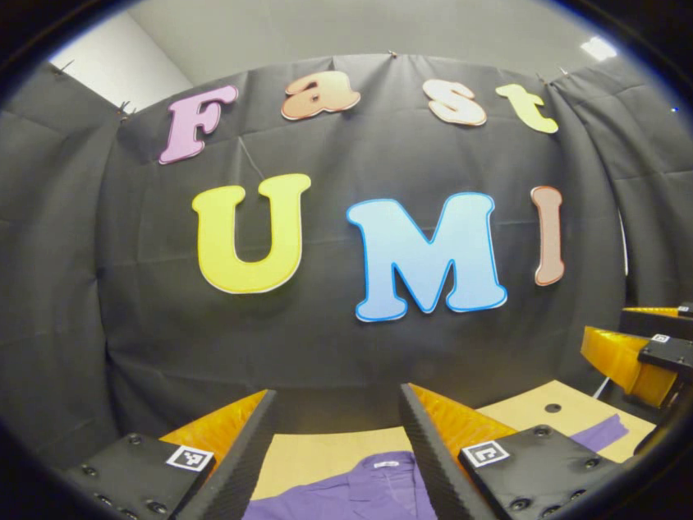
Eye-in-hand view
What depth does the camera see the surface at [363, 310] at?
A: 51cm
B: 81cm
B
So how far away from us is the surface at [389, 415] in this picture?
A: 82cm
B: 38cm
A
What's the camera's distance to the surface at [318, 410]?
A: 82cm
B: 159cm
A
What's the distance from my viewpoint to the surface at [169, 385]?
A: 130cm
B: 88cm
B
